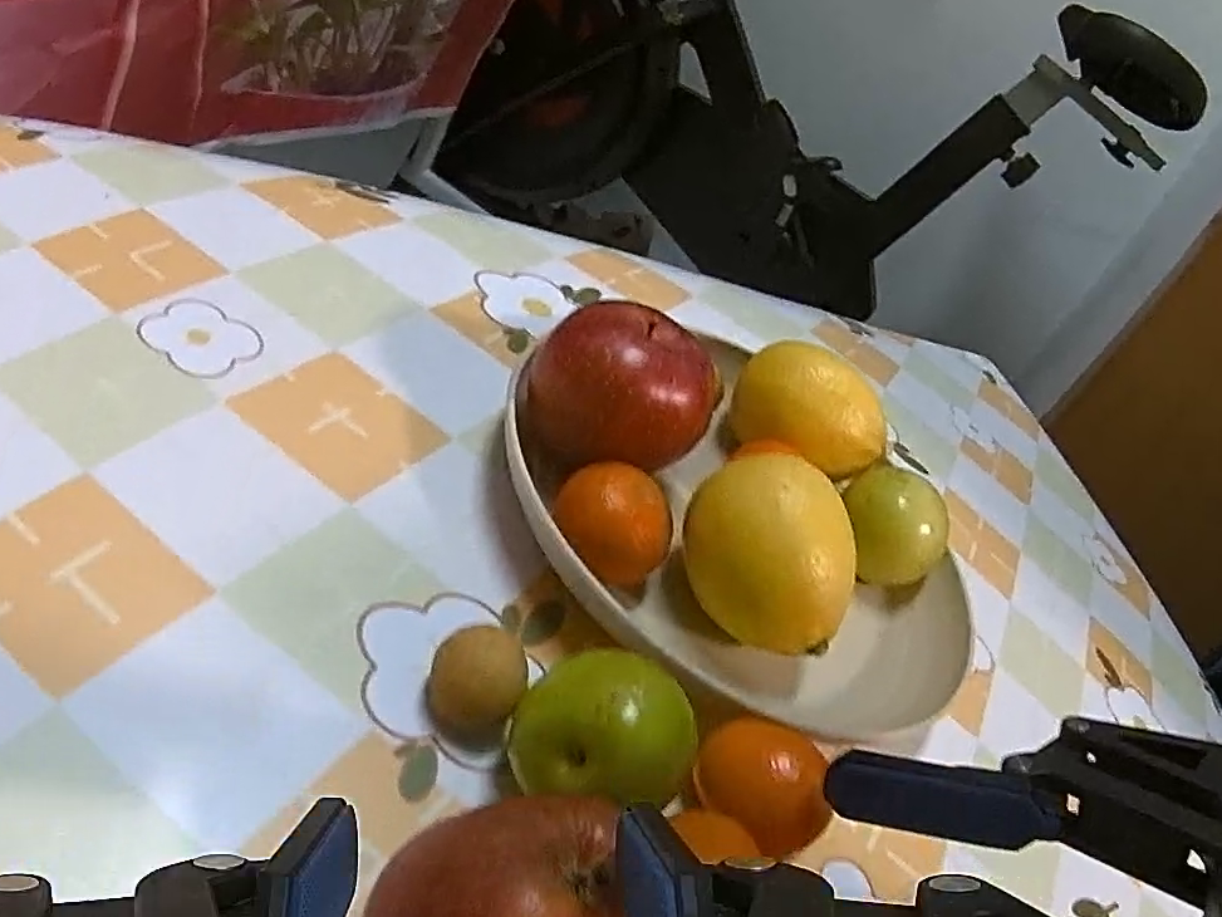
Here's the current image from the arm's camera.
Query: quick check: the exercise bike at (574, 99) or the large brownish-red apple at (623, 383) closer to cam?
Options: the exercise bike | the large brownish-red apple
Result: the large brownish-red apple
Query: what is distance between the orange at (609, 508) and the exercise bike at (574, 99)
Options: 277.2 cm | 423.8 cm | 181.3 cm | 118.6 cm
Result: 118.6 cm
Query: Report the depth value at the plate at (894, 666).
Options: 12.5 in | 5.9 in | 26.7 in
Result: 12.5 in
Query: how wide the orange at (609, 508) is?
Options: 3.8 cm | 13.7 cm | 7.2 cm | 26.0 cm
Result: 3.8 cm
